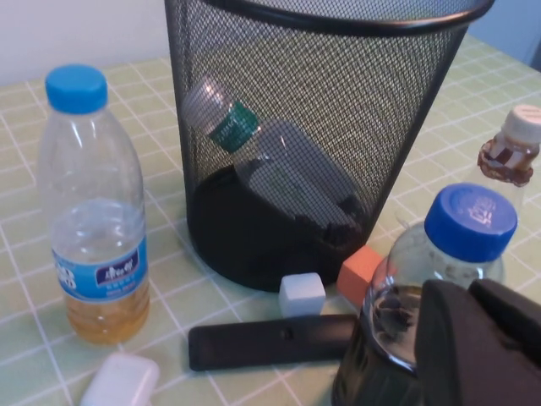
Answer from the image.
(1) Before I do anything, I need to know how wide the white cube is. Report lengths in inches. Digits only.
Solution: 1.5
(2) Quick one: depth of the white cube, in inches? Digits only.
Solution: 16.3
